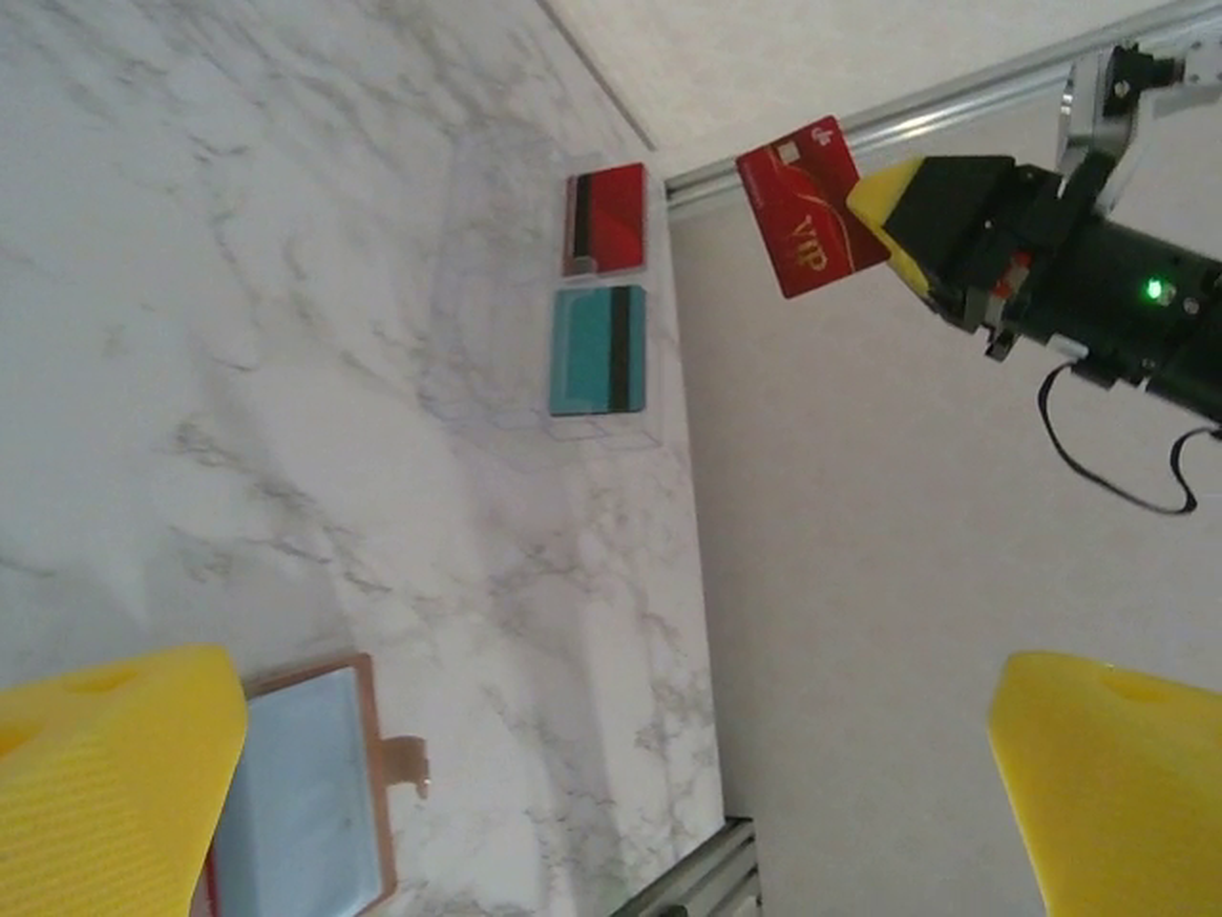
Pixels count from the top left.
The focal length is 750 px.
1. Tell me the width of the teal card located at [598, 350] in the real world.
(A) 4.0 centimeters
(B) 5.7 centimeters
(B) 5.7 centimeters
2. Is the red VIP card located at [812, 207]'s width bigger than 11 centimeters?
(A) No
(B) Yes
(A) No
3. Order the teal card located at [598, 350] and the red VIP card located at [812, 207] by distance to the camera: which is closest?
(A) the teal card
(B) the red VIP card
(B) the red VIP card
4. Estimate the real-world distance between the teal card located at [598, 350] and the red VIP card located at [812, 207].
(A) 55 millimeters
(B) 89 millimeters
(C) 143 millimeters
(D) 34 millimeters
(C) 143 millimeters
